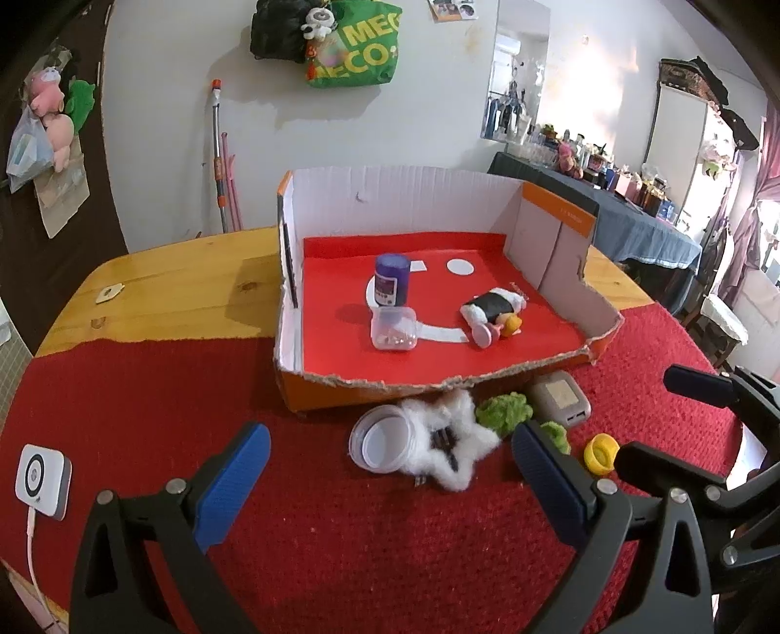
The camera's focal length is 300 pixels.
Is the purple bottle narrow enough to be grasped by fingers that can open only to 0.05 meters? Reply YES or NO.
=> YES.
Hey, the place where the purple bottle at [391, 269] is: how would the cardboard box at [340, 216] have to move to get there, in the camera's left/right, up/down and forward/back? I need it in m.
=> right: 0.056, down: 0.081, back: 0.087
